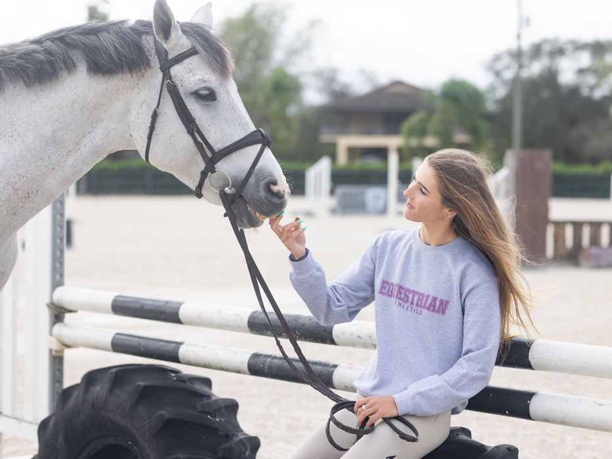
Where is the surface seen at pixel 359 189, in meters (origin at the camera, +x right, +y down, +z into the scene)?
(1.77, -1.32, 20.93)

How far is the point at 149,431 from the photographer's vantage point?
202 cm

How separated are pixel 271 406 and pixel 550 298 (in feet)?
15.6

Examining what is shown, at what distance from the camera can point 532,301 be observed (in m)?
1.68

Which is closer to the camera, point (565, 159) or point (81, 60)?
point (81, 60)

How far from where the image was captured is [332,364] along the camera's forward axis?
207cm

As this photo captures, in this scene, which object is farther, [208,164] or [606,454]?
[606,454]

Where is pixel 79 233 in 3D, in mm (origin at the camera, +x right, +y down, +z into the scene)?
(-4986, 94, 13860)

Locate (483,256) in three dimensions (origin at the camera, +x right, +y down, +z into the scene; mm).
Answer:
(466, 72, 1657)

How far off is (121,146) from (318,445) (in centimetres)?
110

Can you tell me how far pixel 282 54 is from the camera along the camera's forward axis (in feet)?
157

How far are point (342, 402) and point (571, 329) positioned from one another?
4849 millimetres

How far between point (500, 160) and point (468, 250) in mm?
41578

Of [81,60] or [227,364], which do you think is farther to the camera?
[227,364]

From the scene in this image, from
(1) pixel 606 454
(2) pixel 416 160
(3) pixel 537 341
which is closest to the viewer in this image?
(3) pixel 537 341

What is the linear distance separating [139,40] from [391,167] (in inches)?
476

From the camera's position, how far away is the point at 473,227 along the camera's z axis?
1646 mm

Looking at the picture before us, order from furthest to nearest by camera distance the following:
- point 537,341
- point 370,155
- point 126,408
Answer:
1. point 370,155
2. point 126,408
3. point 537,341

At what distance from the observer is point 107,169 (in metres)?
28.8

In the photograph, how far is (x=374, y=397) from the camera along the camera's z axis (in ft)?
5.11

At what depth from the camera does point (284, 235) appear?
1.72 meters

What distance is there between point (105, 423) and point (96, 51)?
125 cm

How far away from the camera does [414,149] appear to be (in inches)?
1595
